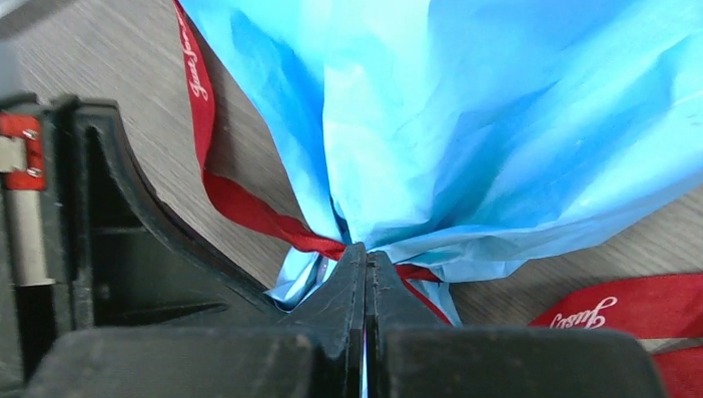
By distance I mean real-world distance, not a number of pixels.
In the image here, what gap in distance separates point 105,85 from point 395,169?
0.270 m

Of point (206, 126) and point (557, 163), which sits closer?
point (557, 163)

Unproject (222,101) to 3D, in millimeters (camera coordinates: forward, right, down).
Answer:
(273, -79, -60)

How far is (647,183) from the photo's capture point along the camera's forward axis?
11.7cm

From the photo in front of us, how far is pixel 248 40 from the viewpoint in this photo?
0.169 m

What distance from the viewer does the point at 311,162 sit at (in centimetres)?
16.6

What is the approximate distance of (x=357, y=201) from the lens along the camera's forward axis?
15.1 cm

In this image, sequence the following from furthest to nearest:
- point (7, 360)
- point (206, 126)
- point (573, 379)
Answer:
point (206, 126) → point (7, 360) → point (573, 379)

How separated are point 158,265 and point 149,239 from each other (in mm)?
11

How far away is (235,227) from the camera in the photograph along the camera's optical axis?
0.867 ft

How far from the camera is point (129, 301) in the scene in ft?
0.514

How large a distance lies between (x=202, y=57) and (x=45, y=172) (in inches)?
7.14

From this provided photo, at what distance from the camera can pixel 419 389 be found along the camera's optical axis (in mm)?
31

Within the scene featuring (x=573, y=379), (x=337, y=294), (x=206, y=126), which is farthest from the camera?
(x=206, y=126)

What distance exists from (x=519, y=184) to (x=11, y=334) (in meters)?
0.156

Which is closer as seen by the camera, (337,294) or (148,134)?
(337,294)

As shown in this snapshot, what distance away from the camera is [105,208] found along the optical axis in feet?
0.460

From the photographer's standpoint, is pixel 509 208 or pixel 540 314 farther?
pixel 540 314

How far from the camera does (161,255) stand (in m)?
0.156

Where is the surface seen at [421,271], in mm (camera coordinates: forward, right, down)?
(166, 27, 28)

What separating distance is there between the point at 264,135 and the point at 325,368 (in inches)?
9.01

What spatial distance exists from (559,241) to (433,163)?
0.163ft

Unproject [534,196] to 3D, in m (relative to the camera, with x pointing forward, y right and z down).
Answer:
(0.137, 0.059, -0.001)
